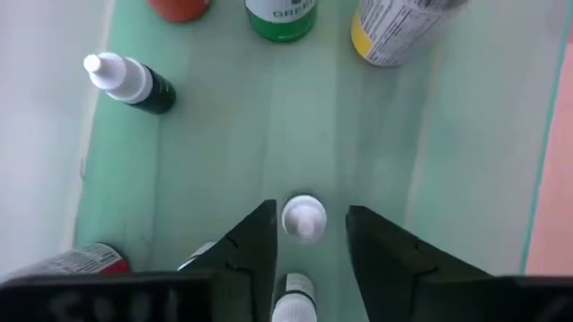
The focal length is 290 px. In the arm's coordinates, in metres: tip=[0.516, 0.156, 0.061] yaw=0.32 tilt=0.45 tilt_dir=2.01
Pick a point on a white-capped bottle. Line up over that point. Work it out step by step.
White-capped bottle: pixel (304, 216)
Where the gripper would land: (315, 214)
Gap right in the image ≈ -0.003 m
Gap up in the image ≈ 0.000 m
Image right, in the arm's axes = (cos(yaw), sin(yaw)) = (cos(0.32), sin(0.32)) = (0.949, 0.315)
Image up, in the arm's axes = (-sin(yaw), cos(yaw)) = (-0.315, 0.949)
Move = gap right * image right + gap up * image up = -0.003 * (0.949, 0.315) + 0.000 * (-0.315, 0.949) = (-0.003, -0.001) m
Goal = tip + move = (0.516, 0.156) + (-0.003, -0.001) = (0.513, 0.155) m
Distance to move = sqrt((-0.003)^2 + (-0.001)^2) = 0.003 m
Lined up before moving (within 0.02 m)? 0.003 < 0.02, so yes
